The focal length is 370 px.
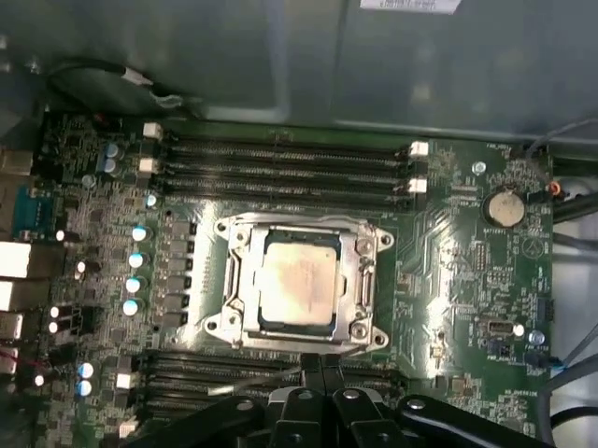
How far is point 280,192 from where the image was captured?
0.214 metres

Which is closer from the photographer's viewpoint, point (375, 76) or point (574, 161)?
point (375, 76)

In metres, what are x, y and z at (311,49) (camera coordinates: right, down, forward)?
(0.006, -0.070, 0.145)

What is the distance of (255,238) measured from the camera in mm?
206

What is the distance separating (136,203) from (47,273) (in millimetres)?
60

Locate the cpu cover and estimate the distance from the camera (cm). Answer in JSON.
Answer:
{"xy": [363, 285], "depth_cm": 20.3}

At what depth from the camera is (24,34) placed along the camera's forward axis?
149mm

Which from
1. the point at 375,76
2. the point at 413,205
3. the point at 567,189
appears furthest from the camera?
the point at 567,189

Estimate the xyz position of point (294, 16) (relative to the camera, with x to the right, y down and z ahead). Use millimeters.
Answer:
(-1, -73, 126)

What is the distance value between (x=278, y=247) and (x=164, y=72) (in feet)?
0.343

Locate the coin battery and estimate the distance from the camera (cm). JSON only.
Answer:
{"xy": [505, 208], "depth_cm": 20.7}

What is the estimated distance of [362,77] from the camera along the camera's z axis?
0.536ft

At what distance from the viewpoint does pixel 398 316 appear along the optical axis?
0.681ft

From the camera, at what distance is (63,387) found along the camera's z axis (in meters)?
0.206

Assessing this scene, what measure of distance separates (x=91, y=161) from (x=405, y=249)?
0.628ft

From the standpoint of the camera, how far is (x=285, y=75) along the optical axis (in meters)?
0.167

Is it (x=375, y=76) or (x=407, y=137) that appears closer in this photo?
(x=375, y=76)

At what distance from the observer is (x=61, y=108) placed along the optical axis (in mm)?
217

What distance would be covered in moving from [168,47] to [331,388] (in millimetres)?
149
